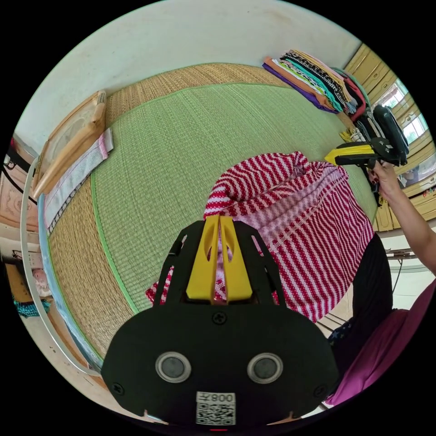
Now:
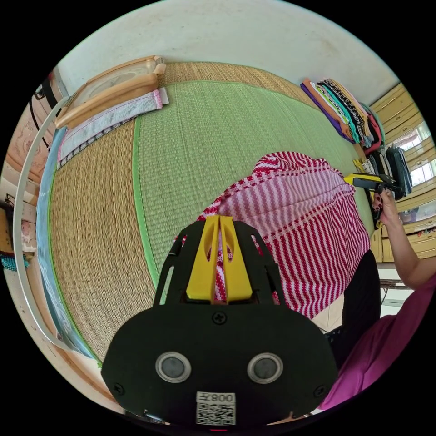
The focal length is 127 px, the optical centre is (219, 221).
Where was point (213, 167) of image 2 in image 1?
[162, 212]
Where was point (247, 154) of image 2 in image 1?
[197, 182]
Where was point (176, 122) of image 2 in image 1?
[122, 169]
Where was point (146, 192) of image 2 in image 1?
[113, 252]
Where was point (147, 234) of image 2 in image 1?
[125, 287]
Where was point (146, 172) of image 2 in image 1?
[109, 233]
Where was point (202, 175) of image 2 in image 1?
[153, 225]
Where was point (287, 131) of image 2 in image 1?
[248, 130]
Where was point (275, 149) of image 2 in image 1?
[232, 161]
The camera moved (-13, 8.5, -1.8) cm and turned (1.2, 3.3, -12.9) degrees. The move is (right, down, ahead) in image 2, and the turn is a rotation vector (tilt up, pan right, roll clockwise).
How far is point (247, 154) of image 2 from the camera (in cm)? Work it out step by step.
Same point in image 1: (197, 182)
Lens distortion: too large to triangulate
Depth ≈ 32.6 cm
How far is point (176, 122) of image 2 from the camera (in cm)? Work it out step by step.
Same point in image 1: (122, 169)
Lens distortion: too large to triangulate
Depth ≈ 29.5 cm
